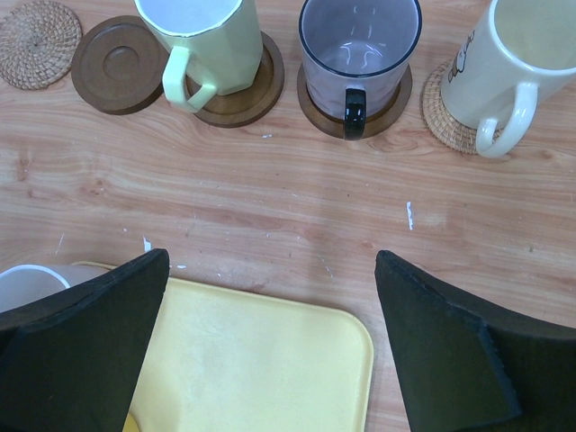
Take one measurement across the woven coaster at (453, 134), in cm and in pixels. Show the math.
Actual size ≈ 8.0 cm
Edge pixels: (432, 73), (459, 150)
Size in the image = √((459 − 432)² + (150 − 73)²) = 82 px
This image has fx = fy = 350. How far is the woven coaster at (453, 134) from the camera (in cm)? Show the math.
Depth = focal length × actual size / size in the image = 350 × 8.0 / 82 = 34.1 cm
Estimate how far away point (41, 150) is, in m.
0.371
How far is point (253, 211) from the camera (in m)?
0.337
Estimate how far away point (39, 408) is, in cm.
7.4
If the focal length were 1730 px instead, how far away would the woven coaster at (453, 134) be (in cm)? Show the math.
Depth = focal length × actual size / size in the image = 1730 × 8.0 / 82 = 168.8 cm
